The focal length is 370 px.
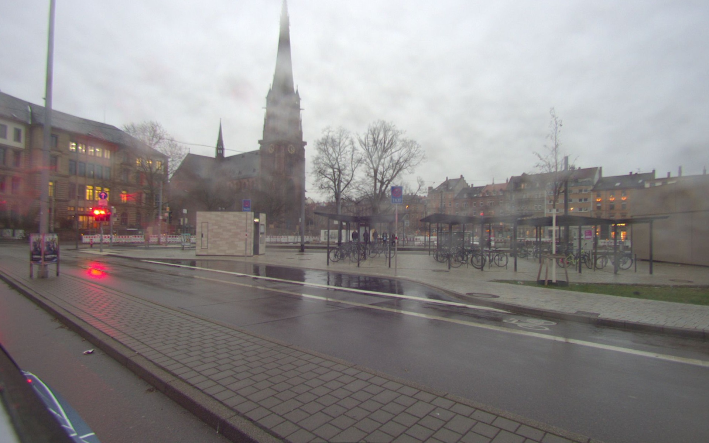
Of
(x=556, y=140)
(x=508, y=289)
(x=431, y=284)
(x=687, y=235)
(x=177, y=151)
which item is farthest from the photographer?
(x=177, y=151)

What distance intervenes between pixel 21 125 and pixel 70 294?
75989mm

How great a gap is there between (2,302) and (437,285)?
33.7ft

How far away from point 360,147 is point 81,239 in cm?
4914

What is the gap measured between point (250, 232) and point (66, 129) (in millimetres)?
69952

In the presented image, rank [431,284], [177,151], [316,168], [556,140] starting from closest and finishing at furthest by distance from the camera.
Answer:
[431,284] → [556,140] → [316,168] → [177,151]

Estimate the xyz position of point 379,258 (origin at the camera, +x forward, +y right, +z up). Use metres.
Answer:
(23.54, 1.94, -2.39)

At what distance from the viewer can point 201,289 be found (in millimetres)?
23235

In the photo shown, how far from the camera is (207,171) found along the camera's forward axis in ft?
251

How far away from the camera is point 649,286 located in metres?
13.5

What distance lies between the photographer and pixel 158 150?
67.3 m

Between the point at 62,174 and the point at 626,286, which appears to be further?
the point at 62,174

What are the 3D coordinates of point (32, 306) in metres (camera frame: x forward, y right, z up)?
(7.18, -6.16, -1.64)

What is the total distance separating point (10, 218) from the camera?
58421 mm

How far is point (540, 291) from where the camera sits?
10358mm

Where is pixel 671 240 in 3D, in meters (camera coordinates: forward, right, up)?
(21.62, 18.94, -1.13)

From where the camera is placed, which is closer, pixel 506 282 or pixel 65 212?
pixel 506 282

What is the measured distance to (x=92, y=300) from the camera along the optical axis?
23.5 ft

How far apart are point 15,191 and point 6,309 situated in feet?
255

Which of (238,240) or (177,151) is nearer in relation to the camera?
(238,240)

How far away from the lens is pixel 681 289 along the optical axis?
507 inches

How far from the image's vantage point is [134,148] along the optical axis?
2638 inches

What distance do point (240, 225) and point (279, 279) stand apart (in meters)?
11.7
